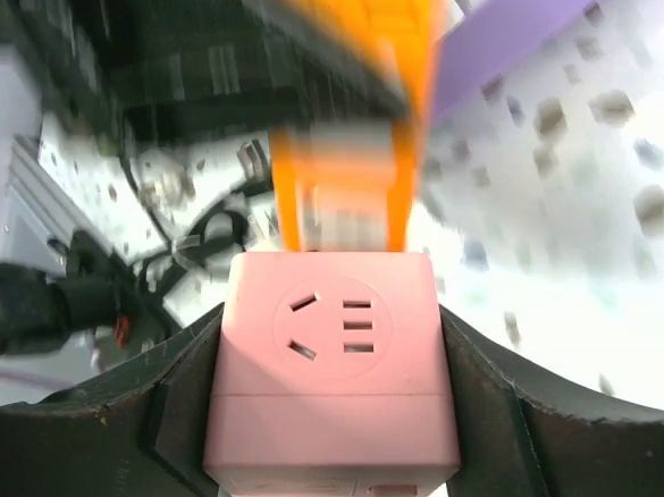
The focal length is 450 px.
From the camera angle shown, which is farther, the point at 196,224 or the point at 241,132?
the point at 196,224

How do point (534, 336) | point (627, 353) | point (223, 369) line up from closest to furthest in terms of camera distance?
1. point (223, 369)
2. point (627, 353)
3. point (534, 336)

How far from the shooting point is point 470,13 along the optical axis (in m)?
0.265

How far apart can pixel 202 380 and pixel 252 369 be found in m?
0.012

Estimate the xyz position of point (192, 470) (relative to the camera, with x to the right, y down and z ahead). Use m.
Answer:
(-0.031, 0.048, 0.096)

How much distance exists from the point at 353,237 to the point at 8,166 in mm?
672

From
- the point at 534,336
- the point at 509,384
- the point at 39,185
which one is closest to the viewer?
the point at 509,384

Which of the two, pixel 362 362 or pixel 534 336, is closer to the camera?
pixel 362 362

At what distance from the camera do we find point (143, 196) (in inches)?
18.46

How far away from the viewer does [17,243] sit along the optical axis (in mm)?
668

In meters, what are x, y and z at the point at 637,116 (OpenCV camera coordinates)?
(0.156, -0.067, 0.225)

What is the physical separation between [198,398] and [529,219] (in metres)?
0.222

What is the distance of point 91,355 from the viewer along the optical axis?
0.568 meters

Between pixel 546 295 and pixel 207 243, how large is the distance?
26.6 centimetres

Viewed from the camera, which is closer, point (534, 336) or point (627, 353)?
point (627, 353)

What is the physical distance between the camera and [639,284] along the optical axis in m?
0.232

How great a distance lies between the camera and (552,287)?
257 millimetres

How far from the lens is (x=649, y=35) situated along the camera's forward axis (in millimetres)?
219

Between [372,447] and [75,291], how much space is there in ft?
1.489

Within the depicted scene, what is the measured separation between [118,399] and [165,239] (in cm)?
40.6

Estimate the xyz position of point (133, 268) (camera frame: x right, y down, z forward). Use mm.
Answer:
(-220, 22, 496)

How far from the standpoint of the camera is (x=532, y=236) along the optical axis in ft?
0.851

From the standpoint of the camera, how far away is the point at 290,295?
12.1 cm
